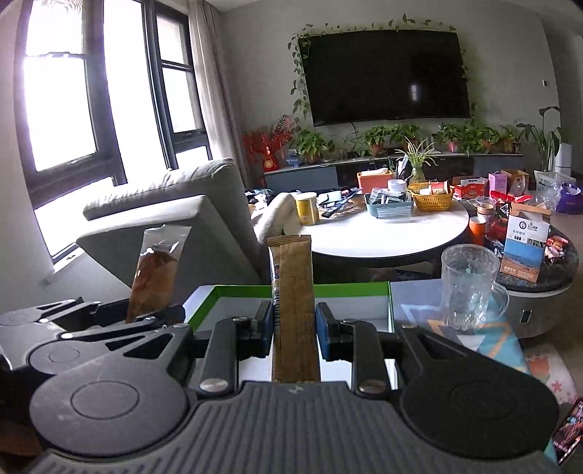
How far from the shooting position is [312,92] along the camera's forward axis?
2.279 meters

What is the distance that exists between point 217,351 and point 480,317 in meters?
0.371

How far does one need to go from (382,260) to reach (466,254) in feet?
1.385

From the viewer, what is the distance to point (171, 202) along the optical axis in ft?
2.097

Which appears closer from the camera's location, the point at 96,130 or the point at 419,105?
the point at 96,130

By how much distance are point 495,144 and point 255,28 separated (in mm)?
2619

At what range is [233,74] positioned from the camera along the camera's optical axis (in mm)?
2313

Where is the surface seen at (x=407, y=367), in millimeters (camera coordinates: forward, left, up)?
(70, -34, -37)

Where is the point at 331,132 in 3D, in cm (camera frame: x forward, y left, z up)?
(245.4, -35.7, 105.8)

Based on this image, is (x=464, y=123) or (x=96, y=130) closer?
(x=96, y=130)

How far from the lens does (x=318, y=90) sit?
226.2 centimetres

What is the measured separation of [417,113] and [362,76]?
62.9 centimetres

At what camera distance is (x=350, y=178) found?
2401mm

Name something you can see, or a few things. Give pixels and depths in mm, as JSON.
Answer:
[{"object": "brown stick sachet", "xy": [293, 292], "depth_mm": 131}]

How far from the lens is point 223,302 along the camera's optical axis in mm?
441

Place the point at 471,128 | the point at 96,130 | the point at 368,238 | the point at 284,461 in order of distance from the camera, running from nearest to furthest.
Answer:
the point at 284,461, the point at 368,238, the point at 96,130, the point at 471,128

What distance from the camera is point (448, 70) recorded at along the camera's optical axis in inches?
74.50

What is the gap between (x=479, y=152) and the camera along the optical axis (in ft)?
6.613
